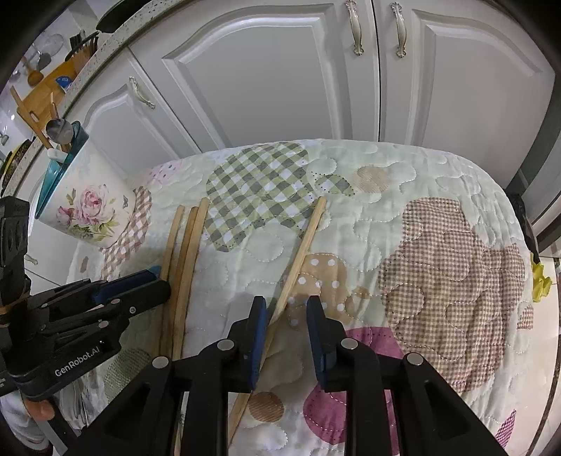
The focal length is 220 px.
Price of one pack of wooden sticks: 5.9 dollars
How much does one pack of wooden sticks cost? 5.9 dollars
How far away does the white cabinet doors at column 266, row 77 sit from the point where this was shot (mm)? Reply in plain English. Approximately 304 millimetres.
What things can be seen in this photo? There are wooden sticks on a patterned cloth, a floral container, white cabinets, some kitchen utensils and black gripper parts.
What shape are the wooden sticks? They are long, thin and straight.
What is the depth value of the quilted patchwork cloth at column 438, row 218 (mm)? Reply in plain English. That's 120 millimetres.
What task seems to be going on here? Picking up or arranging wooden sticks
From this vantage point, how far off is the point at column 130, row 308 (mm)? Reply in plain English. Close to 116 millimetres.
